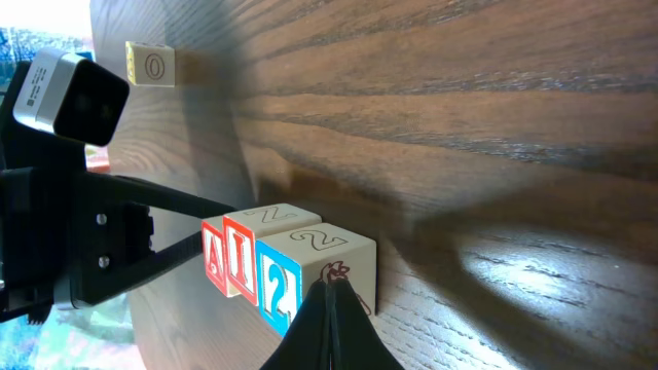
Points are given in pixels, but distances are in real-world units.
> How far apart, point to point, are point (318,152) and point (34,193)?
Roughly 4.9 in.
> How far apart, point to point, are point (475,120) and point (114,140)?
Roughly 27.6 in.
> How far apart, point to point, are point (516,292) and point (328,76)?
Roughly 3.5 in.
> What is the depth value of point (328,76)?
Roughly 4.7 in.
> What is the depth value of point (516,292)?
Roughly 3.1 in.
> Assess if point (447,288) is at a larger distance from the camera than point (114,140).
No.
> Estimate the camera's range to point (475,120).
Roughly 3.2 in.
